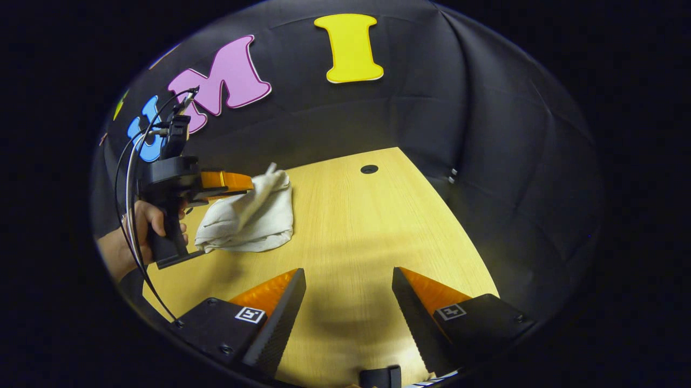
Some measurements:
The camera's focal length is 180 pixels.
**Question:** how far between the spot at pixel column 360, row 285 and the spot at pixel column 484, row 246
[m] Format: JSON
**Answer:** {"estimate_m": 0.517}

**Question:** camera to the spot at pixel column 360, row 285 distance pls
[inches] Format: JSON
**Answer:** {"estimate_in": 9.8}

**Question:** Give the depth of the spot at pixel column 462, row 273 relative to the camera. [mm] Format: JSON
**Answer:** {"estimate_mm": 210}

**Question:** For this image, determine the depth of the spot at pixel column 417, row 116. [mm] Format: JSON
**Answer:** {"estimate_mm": 490}

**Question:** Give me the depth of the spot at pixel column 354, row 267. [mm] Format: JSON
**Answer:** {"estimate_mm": 279}

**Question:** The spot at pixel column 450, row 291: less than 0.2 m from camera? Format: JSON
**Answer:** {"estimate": true}

